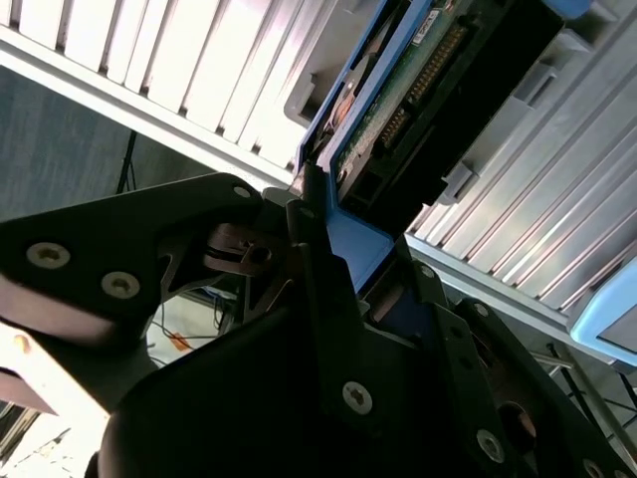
### am i right that the point at 608,389 is further from camera than the point at 180,48
Yes.

### What distance is the point at 453,218 from the camera at (meters)?
Around 0.445 meters.

### Can you tell if the point at 85,271 is closer to the camera than the point at 372,101?
Yes.

